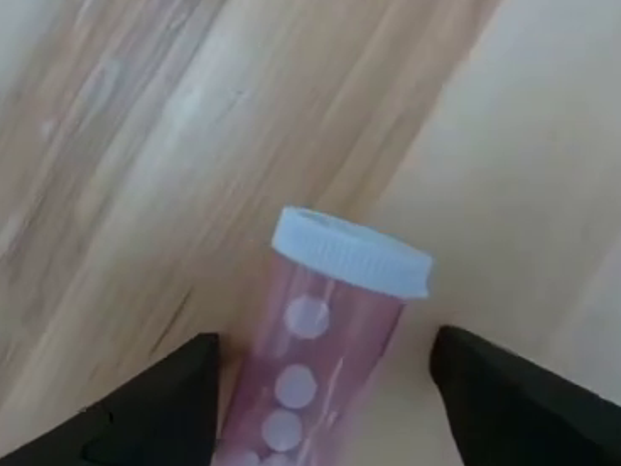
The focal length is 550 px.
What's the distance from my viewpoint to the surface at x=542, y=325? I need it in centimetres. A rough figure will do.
10

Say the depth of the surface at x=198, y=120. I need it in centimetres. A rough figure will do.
10

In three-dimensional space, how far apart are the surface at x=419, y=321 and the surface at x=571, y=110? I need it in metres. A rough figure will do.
0.05

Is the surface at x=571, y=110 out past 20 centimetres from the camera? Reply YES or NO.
NO.

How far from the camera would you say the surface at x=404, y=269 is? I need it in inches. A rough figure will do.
4

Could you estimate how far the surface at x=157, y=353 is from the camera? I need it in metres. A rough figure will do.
0.10

